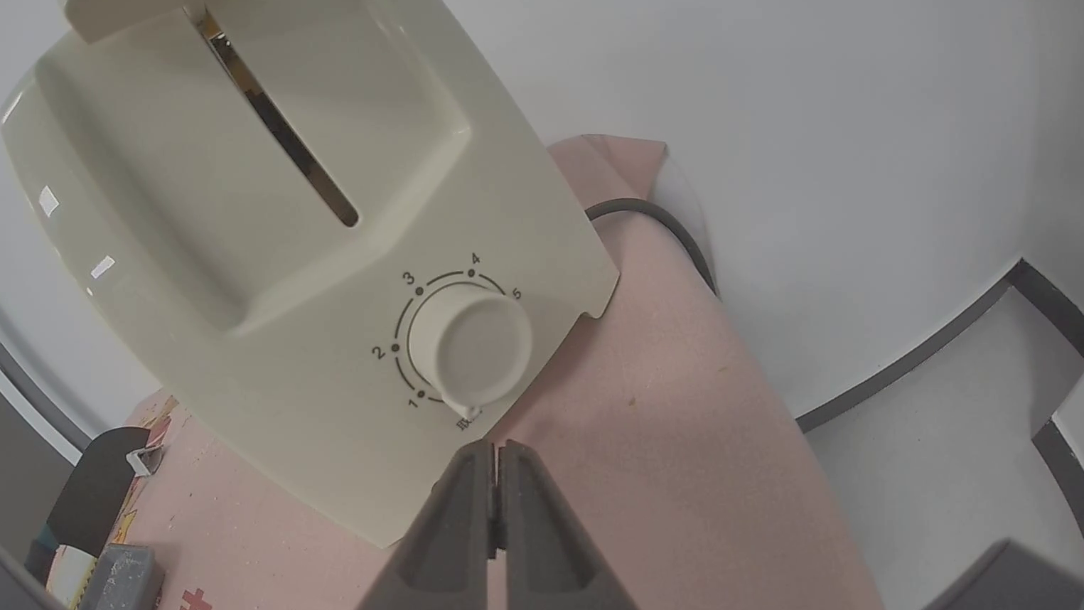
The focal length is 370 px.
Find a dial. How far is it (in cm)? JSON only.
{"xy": [471, 346], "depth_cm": 8.5}
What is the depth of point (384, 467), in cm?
8.9
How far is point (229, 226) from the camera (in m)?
0.069
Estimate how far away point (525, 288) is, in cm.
10.7
